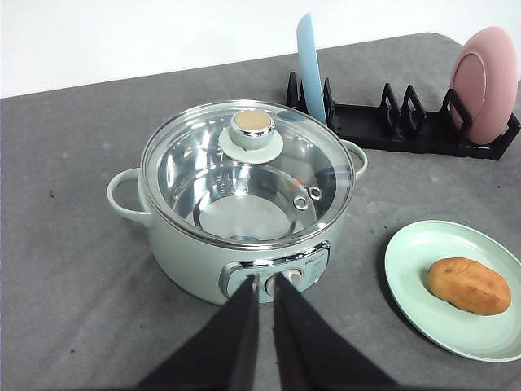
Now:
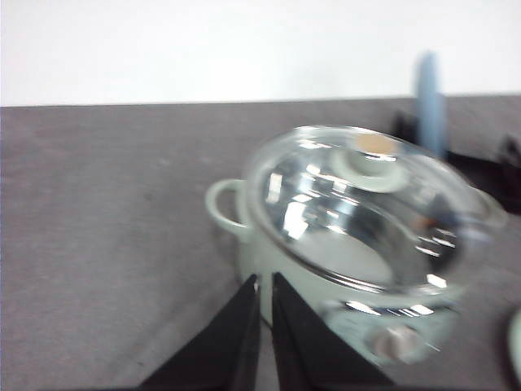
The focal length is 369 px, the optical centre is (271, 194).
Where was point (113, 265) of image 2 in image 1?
[27, 268]
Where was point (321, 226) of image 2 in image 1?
[225, 192]
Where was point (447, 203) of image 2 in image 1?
[323, 158]
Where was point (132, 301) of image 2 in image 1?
[53, 298]
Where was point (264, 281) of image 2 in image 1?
[173, 256]
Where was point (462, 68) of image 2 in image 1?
[345, 17]
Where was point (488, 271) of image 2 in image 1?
[372, 206]
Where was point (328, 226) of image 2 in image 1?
[231, 191]
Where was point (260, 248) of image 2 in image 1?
[160, 229]
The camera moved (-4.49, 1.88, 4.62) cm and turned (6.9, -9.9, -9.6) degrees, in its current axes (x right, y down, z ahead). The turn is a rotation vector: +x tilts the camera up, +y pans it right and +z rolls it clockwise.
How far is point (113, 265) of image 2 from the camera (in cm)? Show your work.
Same point in image 1: (27, 268)
Lens distortion: small
Corrected for the turn = (27, 268) rotated by (-6.9, 9.9, 9.6) degrees = (94, 272)
Shift in x = 94 - 113 = -19 px
Pixels from centre = 94 - 271 = -177 px
Depth = (focal length × move right - pixels from centre × move ahead) / shift = (369 × (-4.49) - (-177) × 4.62) / (-19) = (-1656.81 - (-817.74)) / (-19) = -839.07 / (-19) = 44.2 cm
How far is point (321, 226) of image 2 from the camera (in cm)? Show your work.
Same point in image 1: (225, 192)
Lens distortion: small
Corrected for the turn = (225, 192) rotated by (-6.9, 9.9, 9.6) degrees = (286, 234)
Shift in x = 286 - 321 = -35 px
Pixels from centre = 286 - 271 = 15 px
Depth = (focal length × move right - pixels from centre × move ahead) / shift = (369 × (-4.49) - 15 × 4.62) / (-35) = (-1656.81 - 69.3) / (-35) = -1726.11 / (-35) = 49.3 cm
